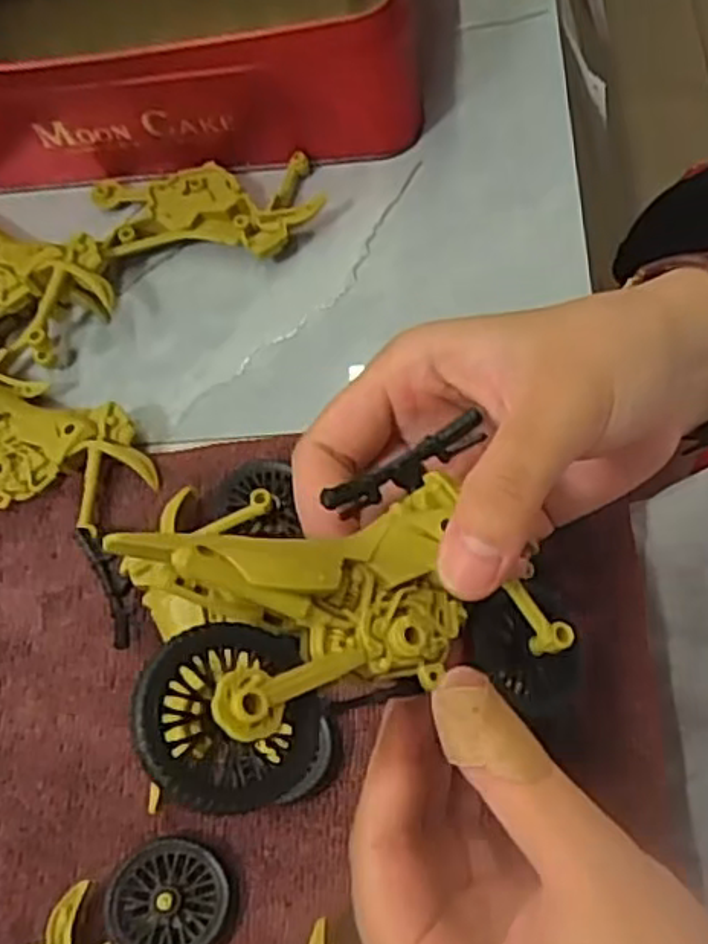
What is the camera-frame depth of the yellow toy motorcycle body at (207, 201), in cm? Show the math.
Edges: (110, 229), (322, 207)
Physical size across the line of sight ≈ 9.0 cm
Size in the image = √((322 - 110)² + (229 - 207)²) = 213 px
Focal length ≈ 880 px
Depth = focal length × physical size / size in the image = 880 × 9.0 / 213 = 37.2 cm
